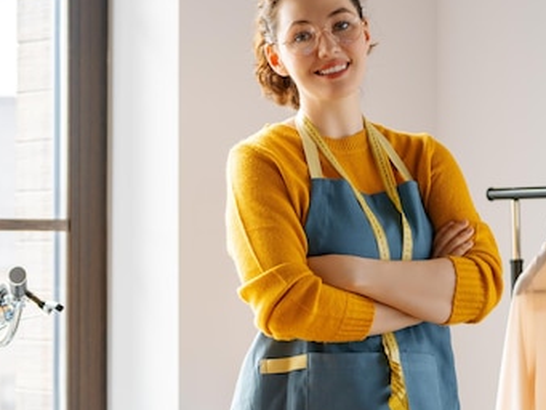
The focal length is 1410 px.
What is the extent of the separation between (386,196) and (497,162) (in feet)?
3.45

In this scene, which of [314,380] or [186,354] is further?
[186,354]

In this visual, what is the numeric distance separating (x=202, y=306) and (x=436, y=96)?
871mm

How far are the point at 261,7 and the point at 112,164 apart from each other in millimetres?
994

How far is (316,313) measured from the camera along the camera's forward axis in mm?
2292

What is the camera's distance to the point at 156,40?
3368mm

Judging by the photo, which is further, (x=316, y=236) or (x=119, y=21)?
(x=119, y=21)

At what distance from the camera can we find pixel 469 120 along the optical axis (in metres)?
3.57

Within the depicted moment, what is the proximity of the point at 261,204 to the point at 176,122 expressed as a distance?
915mm

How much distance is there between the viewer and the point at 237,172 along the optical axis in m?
2.47

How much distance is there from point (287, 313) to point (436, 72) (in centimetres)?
151

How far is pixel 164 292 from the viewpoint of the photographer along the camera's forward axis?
3.31m

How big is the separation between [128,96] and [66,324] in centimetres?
58

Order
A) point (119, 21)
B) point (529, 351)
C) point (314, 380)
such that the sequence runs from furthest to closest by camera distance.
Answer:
point (119, 21) → point (529, 351) → point (314, 380)

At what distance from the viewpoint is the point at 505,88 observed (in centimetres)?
348

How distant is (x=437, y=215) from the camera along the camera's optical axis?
101 inches

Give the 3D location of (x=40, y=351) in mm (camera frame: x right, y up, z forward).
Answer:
(-576, -363, 3487)

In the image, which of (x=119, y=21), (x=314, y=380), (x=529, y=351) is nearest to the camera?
(x=314, y=380)

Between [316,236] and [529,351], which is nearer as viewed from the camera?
[316,236]

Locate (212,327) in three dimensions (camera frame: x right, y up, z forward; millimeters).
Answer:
(-142, -286, 3292)

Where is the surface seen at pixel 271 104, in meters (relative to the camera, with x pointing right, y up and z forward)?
(0.00, 0.24, 3.39)

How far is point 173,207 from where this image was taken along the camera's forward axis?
327cm

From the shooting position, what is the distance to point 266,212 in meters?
2.40
